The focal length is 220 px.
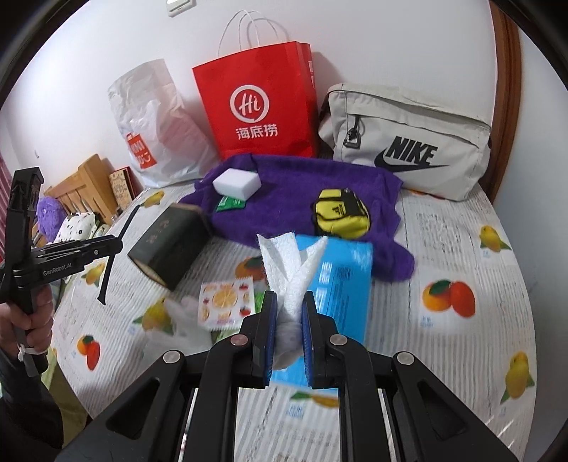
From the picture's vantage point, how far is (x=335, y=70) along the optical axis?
14.78 inches

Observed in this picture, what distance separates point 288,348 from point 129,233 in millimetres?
478

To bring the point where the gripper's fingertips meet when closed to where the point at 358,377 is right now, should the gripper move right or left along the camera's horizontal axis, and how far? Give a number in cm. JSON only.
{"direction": "right", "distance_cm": 2.0}

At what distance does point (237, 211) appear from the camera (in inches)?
14.82

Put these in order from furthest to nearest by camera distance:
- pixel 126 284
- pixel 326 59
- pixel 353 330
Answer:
pixel 326 59 > pixel 126 284 > pixel 353 330

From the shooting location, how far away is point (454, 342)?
17.6 cm

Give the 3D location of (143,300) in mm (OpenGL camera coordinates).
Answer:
(-225, -92, -276)

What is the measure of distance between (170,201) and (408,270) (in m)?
0.492

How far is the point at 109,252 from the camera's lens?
187 millimetres

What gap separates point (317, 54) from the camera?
354 mm

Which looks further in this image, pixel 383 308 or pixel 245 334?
pixel 383 308

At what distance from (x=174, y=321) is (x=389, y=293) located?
274 millimetres

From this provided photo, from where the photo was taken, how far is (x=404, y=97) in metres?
0.286

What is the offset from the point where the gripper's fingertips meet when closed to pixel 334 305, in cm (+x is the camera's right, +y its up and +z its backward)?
(3.8, -1.8, -4.9)

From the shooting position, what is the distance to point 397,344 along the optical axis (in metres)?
0.194

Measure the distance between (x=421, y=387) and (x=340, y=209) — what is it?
278 millimetres

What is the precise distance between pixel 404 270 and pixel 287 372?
18.3 cm

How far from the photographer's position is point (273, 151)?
1.459 feet

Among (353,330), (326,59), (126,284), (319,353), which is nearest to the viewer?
(319,353)

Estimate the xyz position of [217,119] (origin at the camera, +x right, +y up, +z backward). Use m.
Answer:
(-0.159, 0.271, -0.414)

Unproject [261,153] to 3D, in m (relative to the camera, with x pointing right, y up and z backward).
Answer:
(-0.061, 0.196, -0.457)

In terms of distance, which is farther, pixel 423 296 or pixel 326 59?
pixel 326 59

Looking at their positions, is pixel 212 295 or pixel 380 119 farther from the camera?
pixel 380 119

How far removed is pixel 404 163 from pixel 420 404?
38.1 cm

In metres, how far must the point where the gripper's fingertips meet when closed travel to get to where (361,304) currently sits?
0.080

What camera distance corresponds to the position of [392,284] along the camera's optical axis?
244 millimetres

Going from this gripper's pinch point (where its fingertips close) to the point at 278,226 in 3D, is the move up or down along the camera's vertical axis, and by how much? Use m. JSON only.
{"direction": "up", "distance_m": 0.060}
